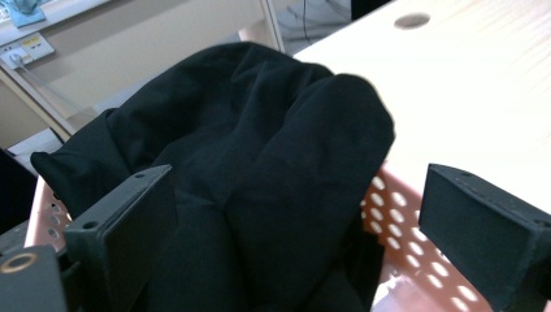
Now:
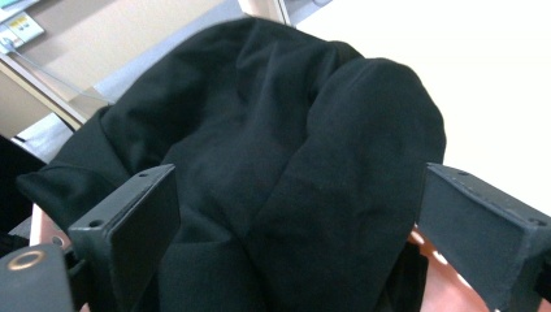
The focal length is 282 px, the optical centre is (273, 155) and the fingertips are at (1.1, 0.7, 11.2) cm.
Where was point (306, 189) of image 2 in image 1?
[277, 164]
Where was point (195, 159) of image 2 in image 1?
[188, 155]
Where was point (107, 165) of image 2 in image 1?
[108, 157]
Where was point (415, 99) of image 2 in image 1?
[368, 103]
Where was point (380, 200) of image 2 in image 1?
[336, 176]
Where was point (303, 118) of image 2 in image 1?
[281, 119]
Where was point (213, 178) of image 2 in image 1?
[203, 166]
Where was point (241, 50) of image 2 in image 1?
[236, 67]
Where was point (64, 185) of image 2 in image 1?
[70, 166]
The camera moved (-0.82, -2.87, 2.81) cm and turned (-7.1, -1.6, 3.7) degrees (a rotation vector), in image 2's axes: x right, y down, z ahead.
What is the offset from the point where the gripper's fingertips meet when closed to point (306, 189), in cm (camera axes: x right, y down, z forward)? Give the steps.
Match in image 1: (277, 164)
Lens distortion: small
Without the rotation = (277, 164) rotated by (7.1, 1.6, -3.7) degrees = (284, 128)
Disparity in y = 128 - 189 = -61 px
Pixels from centre = 128 - 155 = -27 px
Depth = (focal length * move down - pixels from centre * move ahead) / disparity = (282 * (-2.87) - (-27) * 2.81) / (-61) = (-809.34 - (-75.87)) / (-61) = -733.47 / (-61) = 12.0 cm
Right of the camera = (x - centre x) * depth / focal length = (306 - 273) * 12.0 / 282 = 1.4 cm
Down from the camera = (y - centre y) * depth / focal length = (189 - 155) * 12.0 / 282 = 1.4 cm
Offset = (right, down, depth) - fingertips = (1.4, 1.4, 12.0) - (1.1, 0.7, 11.2) = (0.3, 0.7, 0.8) cm
Would closing now pinch that exact spot? yes
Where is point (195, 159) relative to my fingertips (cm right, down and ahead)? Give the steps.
Match in image 1: (188, 155)
Lens distortion: small
Without the rotation = (188, 155) rotated by (7.1, 1.6, -3.7) degrees = (195, 125)
Disparity in y = 125 - 159 = -34 px
Pixels from centre = 125 - 155 = -30 px
Depth = (focal length * move down - pixels from centre * move ahead) / disparity = (282 * (-2.87) - (-30) * 2.81) / (-34) = (-809.34 - (-84.3)) / (-34) = -725.04 / (-34) = 21.3 cm
Right of the camera = (x - centre x) * depth / focal length = (195 - 273) * 21.3 / 282 = -5.9 cm
Down from the camera = (y - centre y) * depth / focal length = (159 - 155) * 21.3 / 282 = 0.3 cm
Offset = (right, down, depth) - fingertips = (-5.9, 0.3, 21.3) - (1.1, 0.7, 11.2) = (-7.0, -0.4, 10.1) cm
Would closing now pinch that exact spot? no
